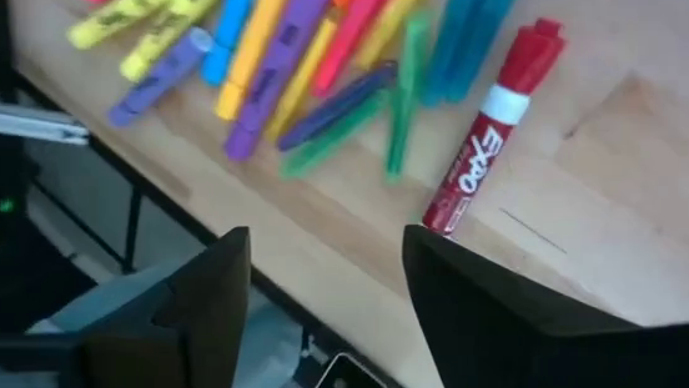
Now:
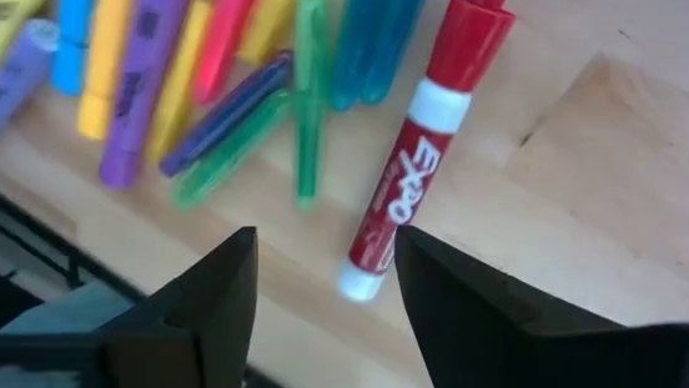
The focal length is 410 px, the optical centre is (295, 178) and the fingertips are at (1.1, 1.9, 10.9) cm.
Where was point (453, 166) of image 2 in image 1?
[511, 152]
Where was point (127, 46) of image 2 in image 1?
[268, 50]
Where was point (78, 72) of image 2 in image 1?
[223, 68]
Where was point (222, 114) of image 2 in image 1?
[334, 104]
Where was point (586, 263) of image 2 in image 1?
[616, 235]
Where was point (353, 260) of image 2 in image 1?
[426, 223]
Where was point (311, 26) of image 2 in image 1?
[414, 43]
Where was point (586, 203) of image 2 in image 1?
[617, 186]
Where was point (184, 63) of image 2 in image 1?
[308, 65]
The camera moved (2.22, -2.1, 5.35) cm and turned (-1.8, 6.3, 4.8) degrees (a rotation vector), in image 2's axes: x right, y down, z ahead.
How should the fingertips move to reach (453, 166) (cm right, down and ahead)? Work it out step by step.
Match in image 1: (511, 152)
Lens distortion: small
Corrected for the turn = (511, 152) rotated by (1.8, -6.3, -4.8) degrees = (454, 125)
Shift in y = 125 - 166 = -41 px
Pixels from centre = 125 - 178 = -53 px
Depth = (focal length * move down - pixels from centre * move ahead) / shift = (410 * (-2.1) - (-53) * 5.35) / (-41) = (-861 - (-283.55)) / (-41) = -577.45 / (-41) = 14.1 cm
Right of the camera = (x - centre x) * depth / focal length = (453 - 295) * 14.1 / 410 = 5.4 cm
Down from the camera = (y - centre y) * depth / focal length = (166 - 178) * 14.1 / 410 = -0.4 cm
Offset = (right, down, depth) - fingertips = (5.4, -0.4, 14.1) - (1.1, 1.9, 10.9) = (4.3, -2.3, 3.2) cm
If I closed now, would that point be between the fingertips? no
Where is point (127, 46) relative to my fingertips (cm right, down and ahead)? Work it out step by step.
Match in image 1: (268, 50)
Lens distortion: small
Corrected for the turn = (268, 50) rotated by (1.8, -6.3, -4.8) degrees = (210, 38)
Shift in x = 210 - 127 = 83 px
Pixels from centre = 210 - 295 = -85 px
Depth = (focal length * move right - pixels from centre * move ahead) / shift = (410 * 2.22 - (-85) * 5.35) / 83 = (910.2 - (-454.75)) / 83 = 1364.95 / 83 = 16.4 cm
Right of the camera = (x - centre x) * depth / focal length = (127 - 295) * 16.4 / 410 = -6.7 cm
Down from the camera = (y - centre y) * depth / focal length = (46 - 178) * 16.4 / 410 = -5.3 cm
Offset = (right, down, depth) - fingertips = (-6.7, -5.3, 16.4) - (1.1, 1.9, 10.9) = (-7.8, -7.2, 5.5) cm
If I closed now, would that point be between the fingertips? no
